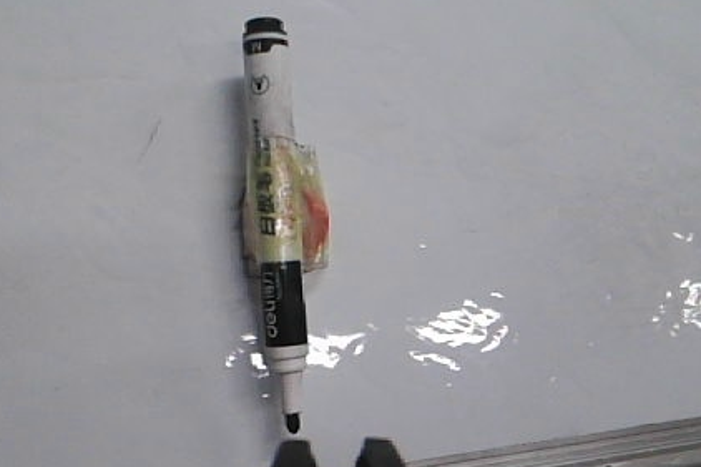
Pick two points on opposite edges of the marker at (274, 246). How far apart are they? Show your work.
True size ≈ 13.5 cm
Endpoints: (258, 19), (288, 428)
Apparent size = √((288 − 258)² + (428 − 19)²) = 410 px
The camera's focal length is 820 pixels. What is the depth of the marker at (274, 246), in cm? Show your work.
Depth = focal length × true size / apparent size = 820 × 13.5 / 410 = 27.0 cm
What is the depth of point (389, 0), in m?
0.304
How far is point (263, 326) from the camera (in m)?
0.289
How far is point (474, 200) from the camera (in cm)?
30.7
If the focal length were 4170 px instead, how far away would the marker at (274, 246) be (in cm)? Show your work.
Depth = focal length × true size / apparent size = 4170 × 13.5 / 410 = 137.3 cm
